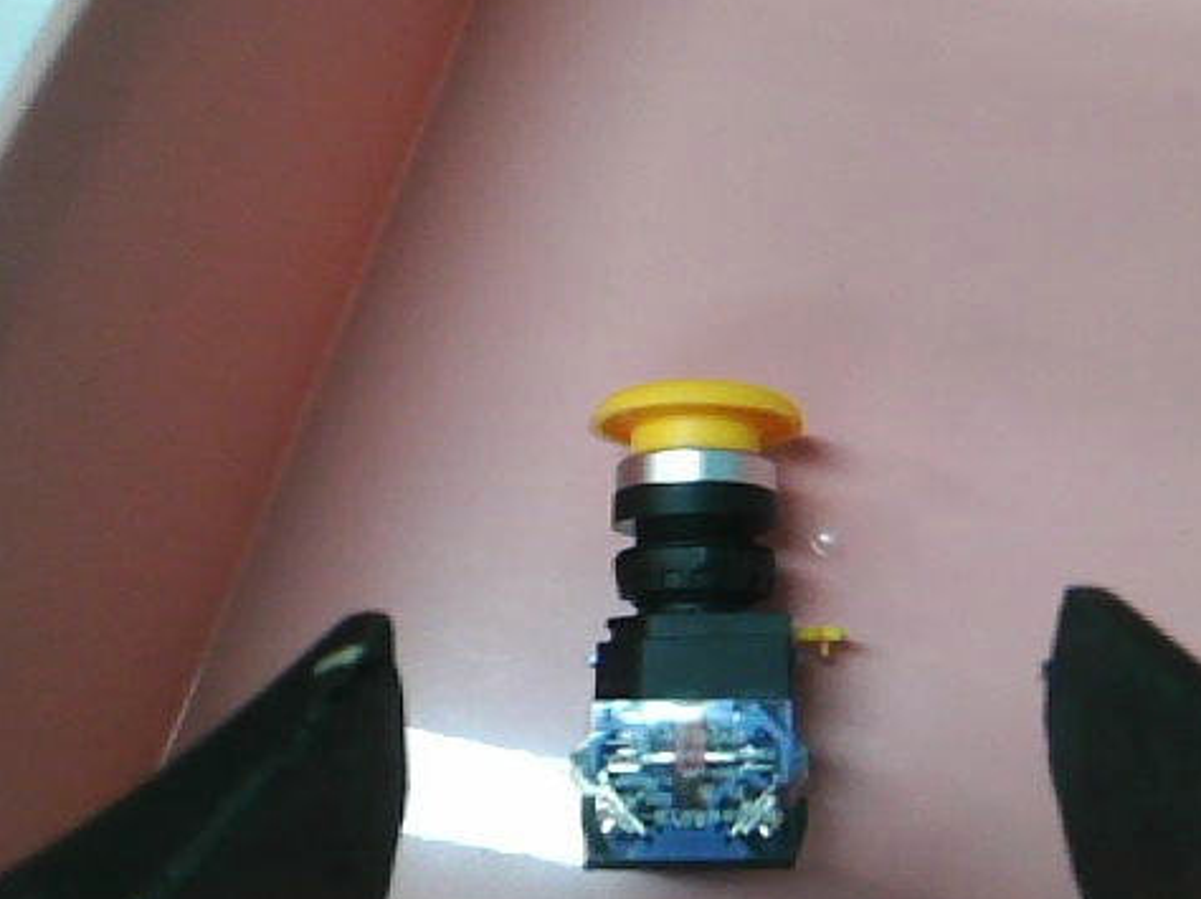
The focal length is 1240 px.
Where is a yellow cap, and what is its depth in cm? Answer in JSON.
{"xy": [652, 416], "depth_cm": 22.0}
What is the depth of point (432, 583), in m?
0.240
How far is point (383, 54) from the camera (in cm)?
25.6
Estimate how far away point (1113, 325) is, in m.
0.259
